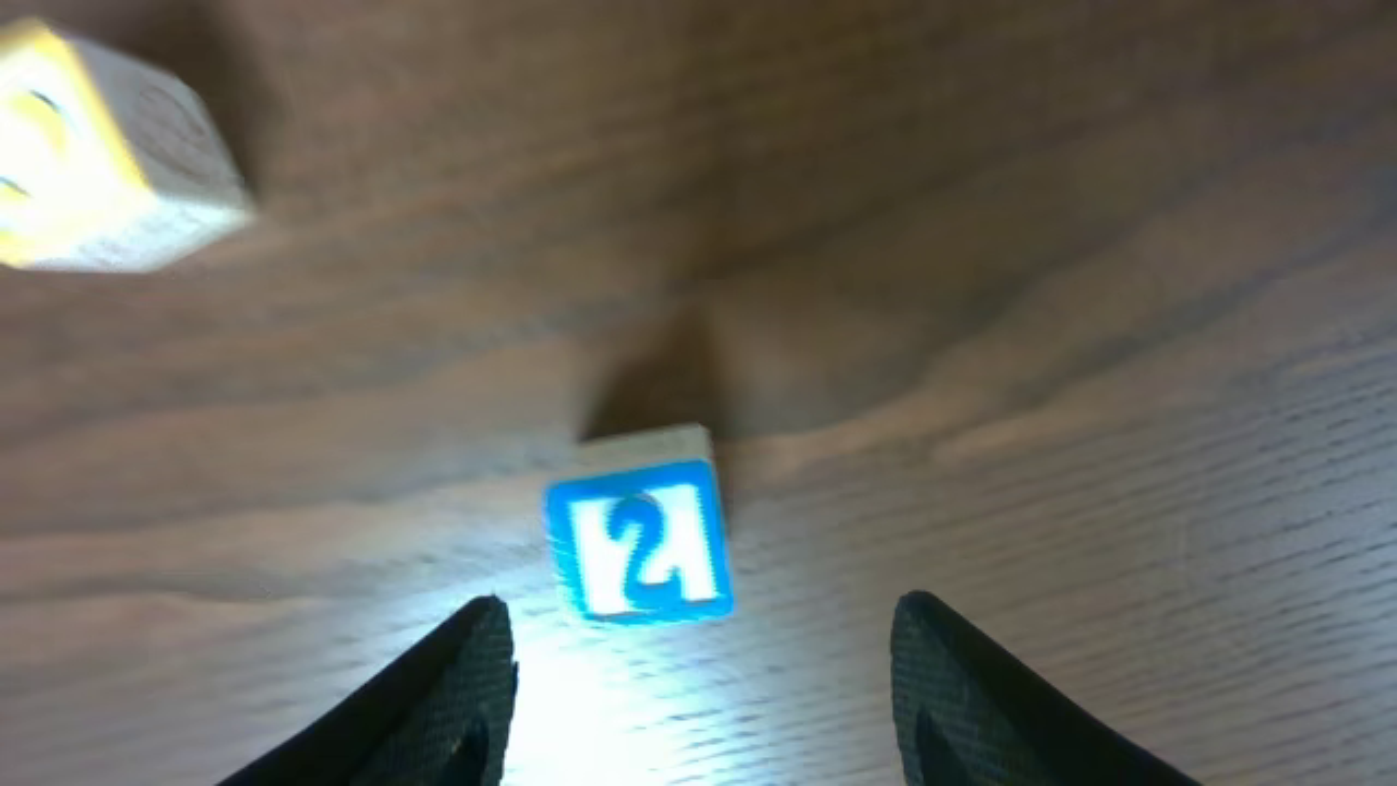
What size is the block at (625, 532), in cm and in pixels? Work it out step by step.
True size ≈ 3.0 cm
Edge pixels: (554, 544), (722, 518)
Size in the image = √((722 - 554)² + (544 - 518)²) = 170 px
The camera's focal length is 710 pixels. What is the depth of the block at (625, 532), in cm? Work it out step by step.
Depth = focal length · true size / size in the image = 710 · 3.0 / 170 = 12.5 cm
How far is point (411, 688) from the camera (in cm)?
7.1
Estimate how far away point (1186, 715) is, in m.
0.16
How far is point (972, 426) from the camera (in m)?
0.15
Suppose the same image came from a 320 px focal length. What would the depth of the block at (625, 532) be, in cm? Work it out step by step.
Depth = focal length · true size / size in the image = 320 · 3.0 / 170 = 5.6 cm
